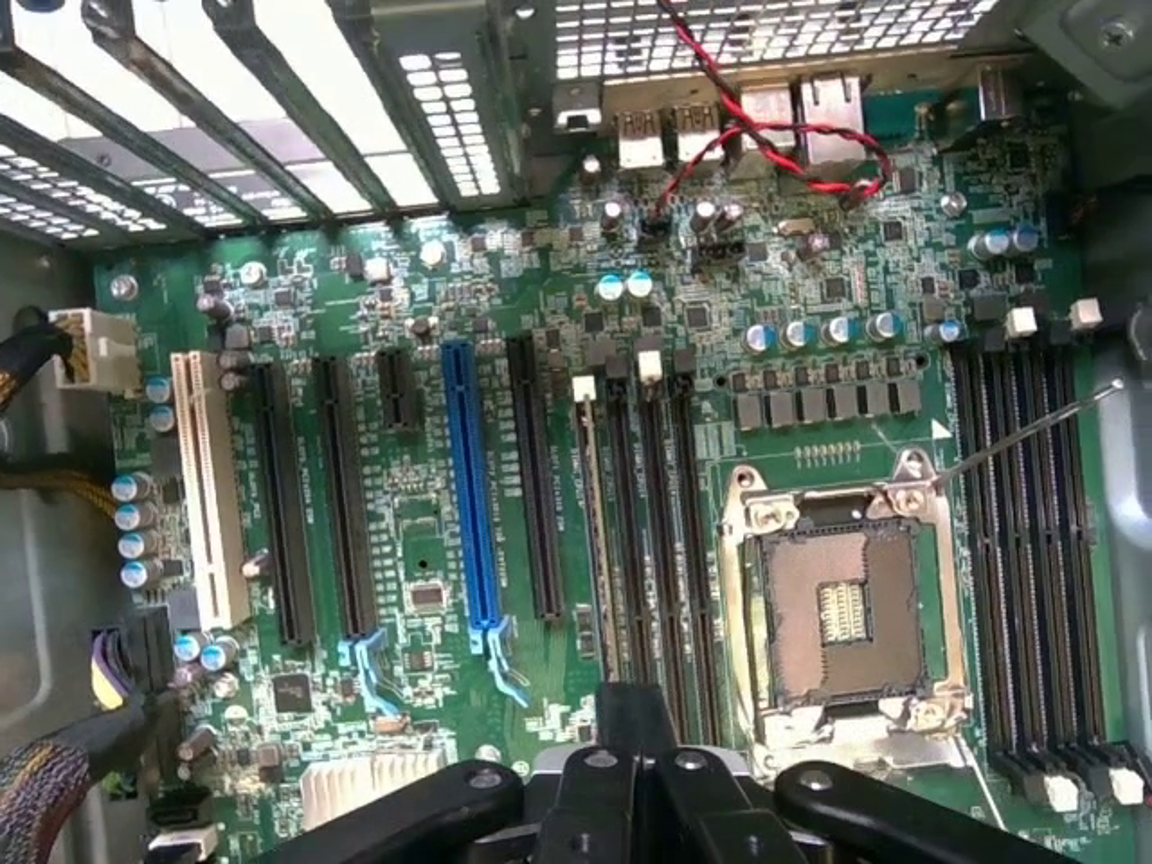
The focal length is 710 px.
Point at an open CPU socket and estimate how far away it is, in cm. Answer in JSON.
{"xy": [837, 612], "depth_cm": 23.2}
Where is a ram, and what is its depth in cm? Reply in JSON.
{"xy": [600, 542], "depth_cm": 23.0}
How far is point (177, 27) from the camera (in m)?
0.123
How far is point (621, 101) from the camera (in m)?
0.204
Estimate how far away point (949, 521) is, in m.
0.232
